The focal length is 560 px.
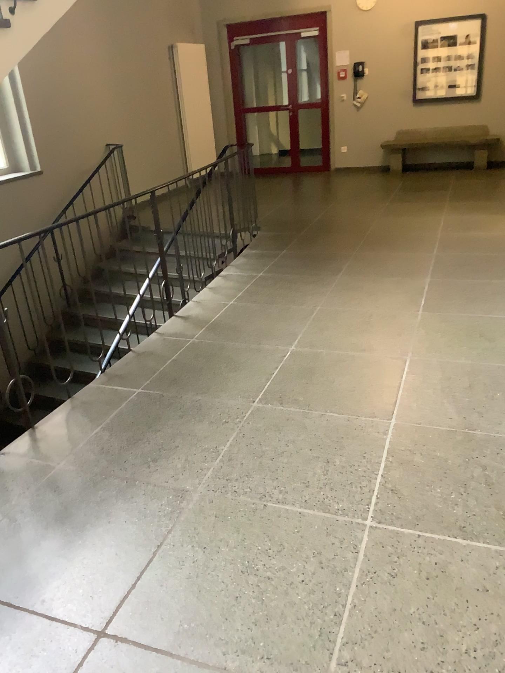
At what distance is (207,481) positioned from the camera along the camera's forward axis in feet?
7.62

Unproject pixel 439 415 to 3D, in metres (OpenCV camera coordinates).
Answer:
(0.88, 0.40, 2.60)

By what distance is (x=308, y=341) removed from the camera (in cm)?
347

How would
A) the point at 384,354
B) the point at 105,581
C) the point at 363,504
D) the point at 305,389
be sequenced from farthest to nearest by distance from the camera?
the point at 384,354, the point at 305,389, the point at 363,504, the point at 105,581

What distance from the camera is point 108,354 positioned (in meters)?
3.30

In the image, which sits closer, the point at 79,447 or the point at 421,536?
the point at 421,536

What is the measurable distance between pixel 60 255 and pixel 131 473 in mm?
1273

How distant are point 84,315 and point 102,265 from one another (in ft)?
1.71

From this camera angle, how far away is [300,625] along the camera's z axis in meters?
1.66

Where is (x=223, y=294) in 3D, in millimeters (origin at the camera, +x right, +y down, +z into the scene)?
(-217, -272, 4371)

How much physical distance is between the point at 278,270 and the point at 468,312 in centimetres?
169

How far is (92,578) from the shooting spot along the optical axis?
1892mm

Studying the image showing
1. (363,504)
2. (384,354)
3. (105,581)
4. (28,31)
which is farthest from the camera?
(28,31)

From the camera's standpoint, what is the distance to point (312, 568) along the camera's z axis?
186cm

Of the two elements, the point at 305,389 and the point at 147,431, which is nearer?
the point at 147,431

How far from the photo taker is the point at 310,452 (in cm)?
245

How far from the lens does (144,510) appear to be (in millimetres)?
2184

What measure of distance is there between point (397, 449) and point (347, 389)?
0.56 m

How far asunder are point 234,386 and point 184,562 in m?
1.23

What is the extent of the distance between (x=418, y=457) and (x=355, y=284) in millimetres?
2217

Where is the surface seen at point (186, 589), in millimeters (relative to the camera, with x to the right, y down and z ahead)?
(-210, 845, 1818)

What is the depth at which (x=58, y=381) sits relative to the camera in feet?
9.71

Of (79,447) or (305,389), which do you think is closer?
(79,447)
